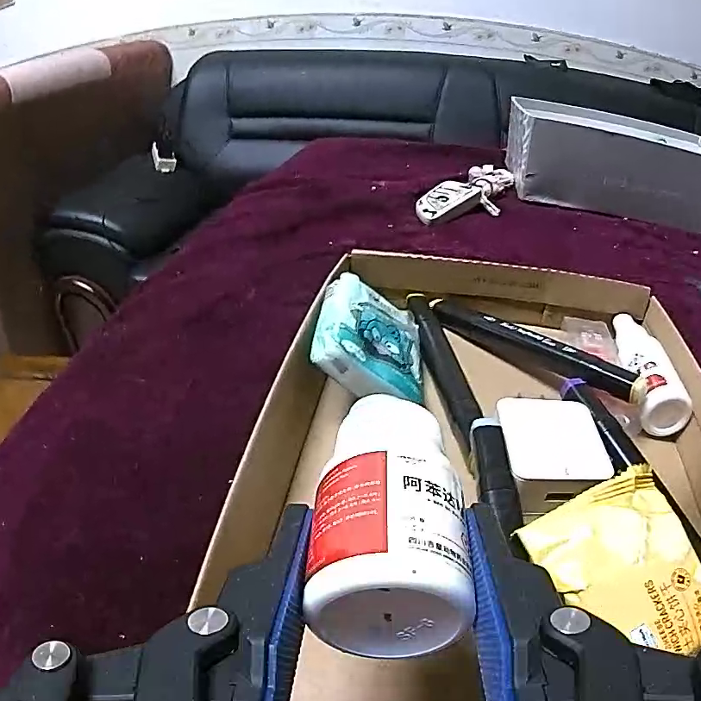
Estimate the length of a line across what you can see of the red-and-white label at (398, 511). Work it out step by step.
True span: about 3.0 cm
Endpoints: (314, 514), (461, 510)
Span in pixels = sqrt((461 - 314)^2 + (514 - 510)^2) = 147 px
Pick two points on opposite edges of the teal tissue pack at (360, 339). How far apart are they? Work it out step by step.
True span: about 6.2 cm
Endpoints: (320, 309), (422, 385)
Span in pixels = sqrt((422 - 320)^2 + (385 - 309)^2) = 127 px
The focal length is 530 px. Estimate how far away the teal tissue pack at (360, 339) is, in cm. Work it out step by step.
Distance = focal length * true span / span in pixels = 530 * 6.2 / 127 = 25.9 cm
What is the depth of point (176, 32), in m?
1.456
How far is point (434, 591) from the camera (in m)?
0.089
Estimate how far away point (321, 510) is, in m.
0.108
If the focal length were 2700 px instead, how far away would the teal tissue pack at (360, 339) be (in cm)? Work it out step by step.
Distance = focal length * true span / span in pixels = 2700 * 6.2 / 127 = 131.8 cm
